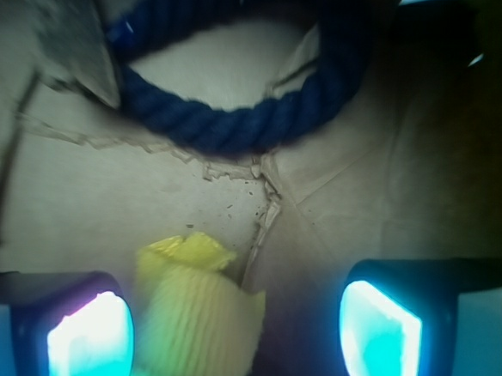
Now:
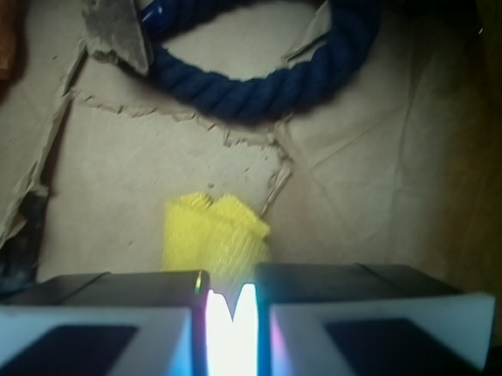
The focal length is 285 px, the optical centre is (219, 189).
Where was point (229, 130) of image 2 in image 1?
[209, 163]
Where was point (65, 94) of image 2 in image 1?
[12, 121]
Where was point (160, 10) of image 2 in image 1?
[130, 29]
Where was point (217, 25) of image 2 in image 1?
[192, 45]
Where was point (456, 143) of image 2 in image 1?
[443, 176]
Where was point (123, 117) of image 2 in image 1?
[84, 148]
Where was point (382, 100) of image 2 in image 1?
[369, 131]
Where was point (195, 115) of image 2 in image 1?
[170, 146]
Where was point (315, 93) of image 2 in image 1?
[307, 126]
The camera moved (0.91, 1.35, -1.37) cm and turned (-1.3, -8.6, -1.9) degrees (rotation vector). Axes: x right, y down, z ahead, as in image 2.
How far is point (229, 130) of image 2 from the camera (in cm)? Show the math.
Match in image 1: (209, 163)
Lens distortion: small
Corrected for the turn = (209, 163) rotated by (1.3, 8.6, 1.9) degrees = (253, 157)
Parallax in y = 157 - 130 = 27 px
Pixels from centre = 157 - 189 = -32 px
Depth = (focal length × move down - pixels from centre × move ahead) / parallax = (285 × 1.35 - (-32) × (-1.37)) / 27 = (384.75 - 43.84) / 27 = 340.91 / 27 = 12.6 cm
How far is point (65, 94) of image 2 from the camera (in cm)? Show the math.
Match in image 1: (12, 121)
Lens distortion: too large to triangulate
Depth by eye ≈ 13.1 cm
